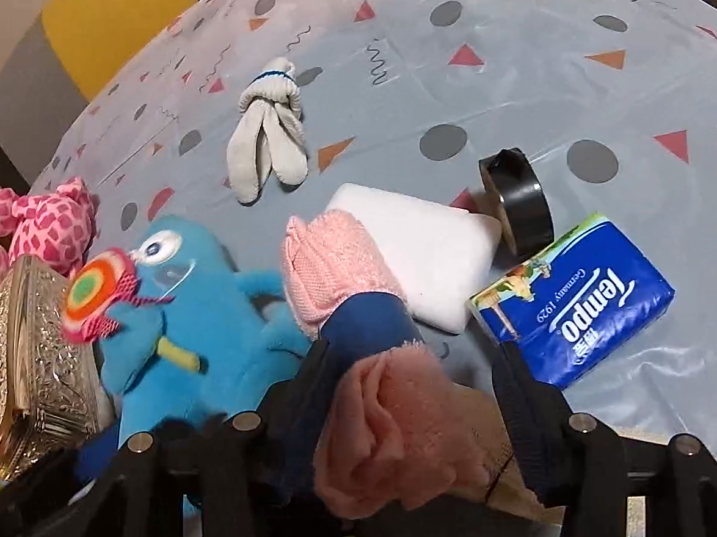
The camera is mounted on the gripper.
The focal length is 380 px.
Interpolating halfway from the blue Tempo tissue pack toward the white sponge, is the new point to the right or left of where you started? left
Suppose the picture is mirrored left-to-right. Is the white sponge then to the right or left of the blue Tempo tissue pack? right
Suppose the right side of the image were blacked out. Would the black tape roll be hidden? yes
